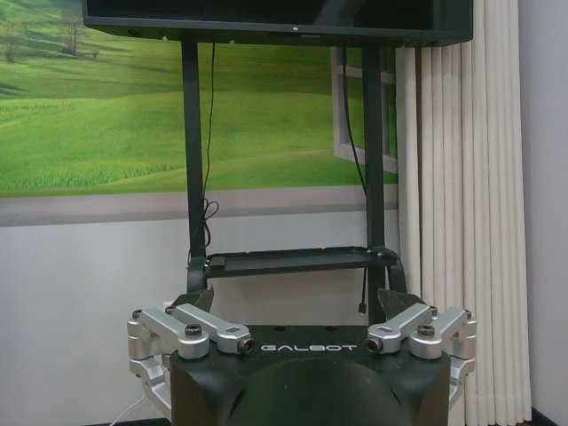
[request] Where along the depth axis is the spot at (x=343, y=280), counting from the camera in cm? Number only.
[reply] 114.0
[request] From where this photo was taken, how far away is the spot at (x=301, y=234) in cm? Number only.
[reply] 111.5
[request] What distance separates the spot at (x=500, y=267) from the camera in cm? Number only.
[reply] 103.9
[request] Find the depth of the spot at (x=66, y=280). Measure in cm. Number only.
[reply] 104.1
